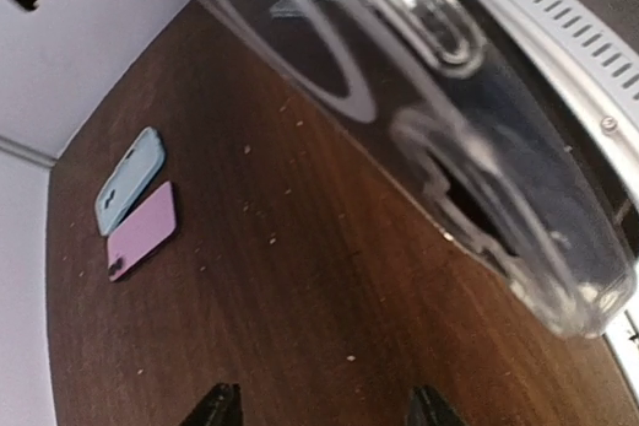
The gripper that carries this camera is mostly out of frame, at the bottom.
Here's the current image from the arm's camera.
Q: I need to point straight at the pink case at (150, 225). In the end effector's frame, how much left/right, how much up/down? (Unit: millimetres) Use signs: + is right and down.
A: [-201, 134]
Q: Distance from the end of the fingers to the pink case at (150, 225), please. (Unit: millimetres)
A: 409
